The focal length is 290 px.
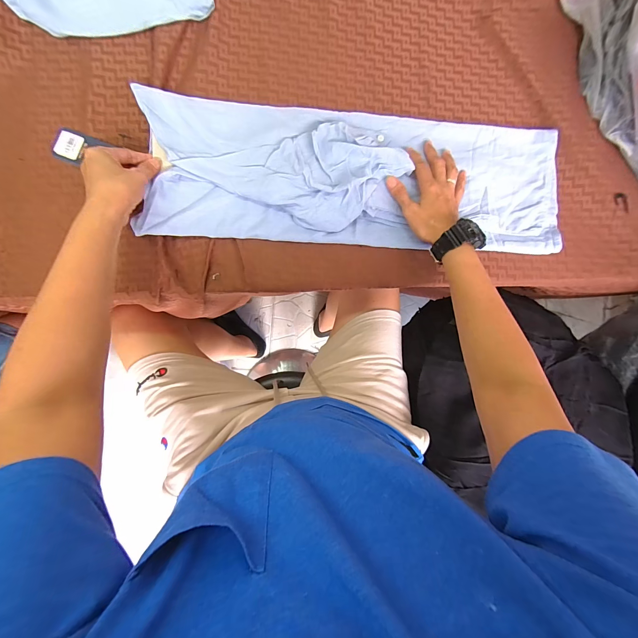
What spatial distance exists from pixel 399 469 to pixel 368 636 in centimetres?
11.4

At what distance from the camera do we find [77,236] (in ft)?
0.99

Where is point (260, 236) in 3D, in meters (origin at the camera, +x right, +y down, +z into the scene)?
(-0.089, -0.126, 0.444)

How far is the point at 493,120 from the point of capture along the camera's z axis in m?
0.50

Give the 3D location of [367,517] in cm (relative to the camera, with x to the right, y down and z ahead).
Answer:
(4.1, 16.8, 24.7)

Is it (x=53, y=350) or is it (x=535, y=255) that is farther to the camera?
(x=535, y=255)

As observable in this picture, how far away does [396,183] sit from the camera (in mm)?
442

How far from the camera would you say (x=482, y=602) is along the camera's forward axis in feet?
0.58

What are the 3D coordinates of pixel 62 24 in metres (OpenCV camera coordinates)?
(-0.371, -0.426, 0.422)

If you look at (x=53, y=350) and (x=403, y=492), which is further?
(x=53, y=350)

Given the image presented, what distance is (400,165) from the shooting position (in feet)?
1.45

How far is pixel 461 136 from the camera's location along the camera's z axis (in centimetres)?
48.7

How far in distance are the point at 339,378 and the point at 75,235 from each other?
426 millimetres

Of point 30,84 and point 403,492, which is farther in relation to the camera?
point 30,84

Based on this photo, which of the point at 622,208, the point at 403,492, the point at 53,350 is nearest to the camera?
the point at 403,492

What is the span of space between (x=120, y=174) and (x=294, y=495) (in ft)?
1.33

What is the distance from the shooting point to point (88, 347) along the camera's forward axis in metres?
0.30

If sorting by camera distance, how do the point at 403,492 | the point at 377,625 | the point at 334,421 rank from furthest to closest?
the point at 334,421
the point at 403,492
the point at 377,625

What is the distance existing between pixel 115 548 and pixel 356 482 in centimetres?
19.6

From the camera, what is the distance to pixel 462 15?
1.645 feet

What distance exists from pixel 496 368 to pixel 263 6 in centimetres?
63.8

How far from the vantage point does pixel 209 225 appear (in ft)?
1.42

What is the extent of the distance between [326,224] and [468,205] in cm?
24.1
